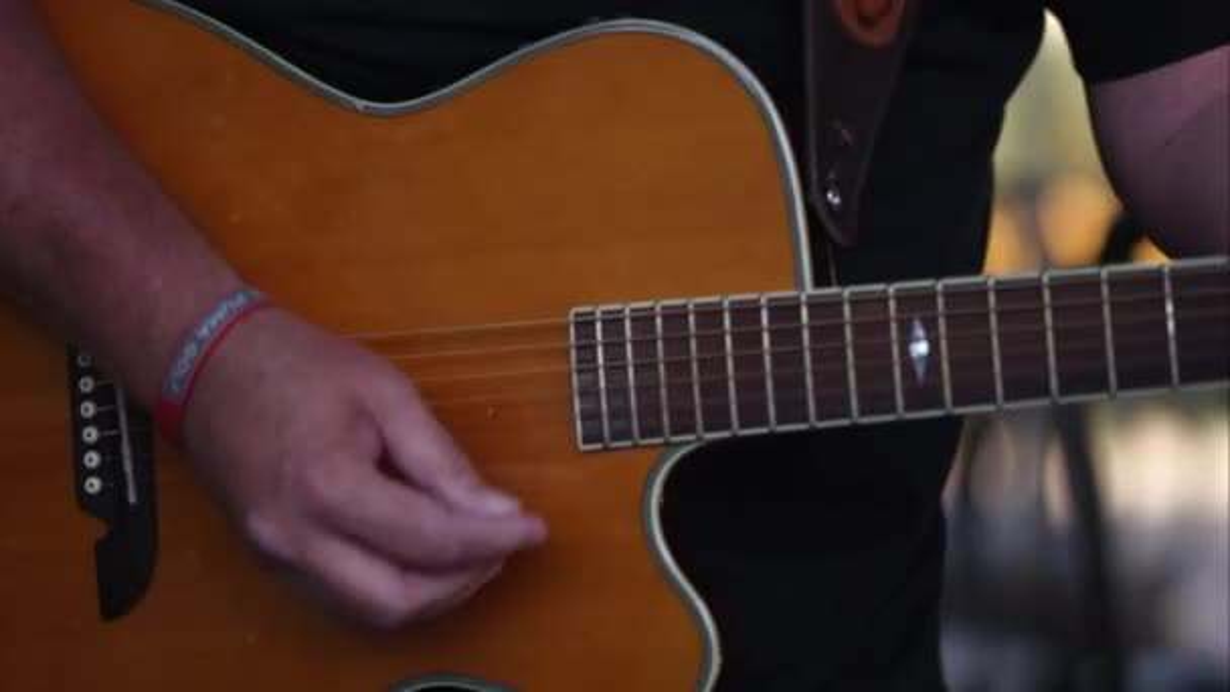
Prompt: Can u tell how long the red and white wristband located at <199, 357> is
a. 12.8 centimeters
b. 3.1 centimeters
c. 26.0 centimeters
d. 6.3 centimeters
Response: d

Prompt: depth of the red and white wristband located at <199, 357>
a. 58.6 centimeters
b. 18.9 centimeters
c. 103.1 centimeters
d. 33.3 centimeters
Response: c

